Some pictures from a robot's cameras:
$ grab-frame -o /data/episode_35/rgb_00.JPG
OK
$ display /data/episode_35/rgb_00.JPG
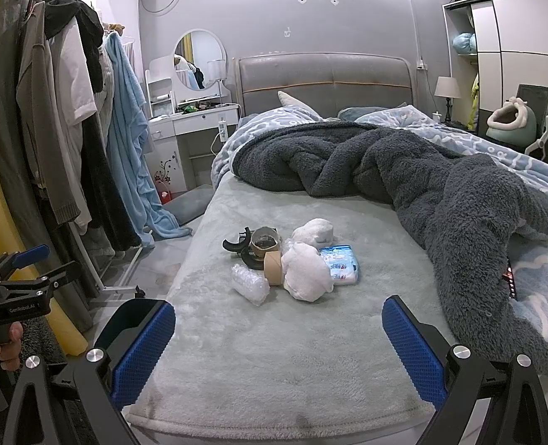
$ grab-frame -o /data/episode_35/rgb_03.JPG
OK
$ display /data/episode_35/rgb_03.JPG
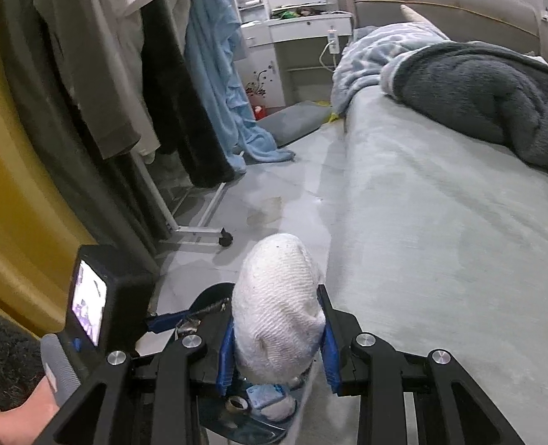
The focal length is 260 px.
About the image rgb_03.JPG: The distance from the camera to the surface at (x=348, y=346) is 3 inches.
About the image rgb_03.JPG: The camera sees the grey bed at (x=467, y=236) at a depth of 7 inches.
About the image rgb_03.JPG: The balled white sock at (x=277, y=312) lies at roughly 3 inches from the camera.
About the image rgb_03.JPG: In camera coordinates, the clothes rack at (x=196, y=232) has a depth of 34 inches.
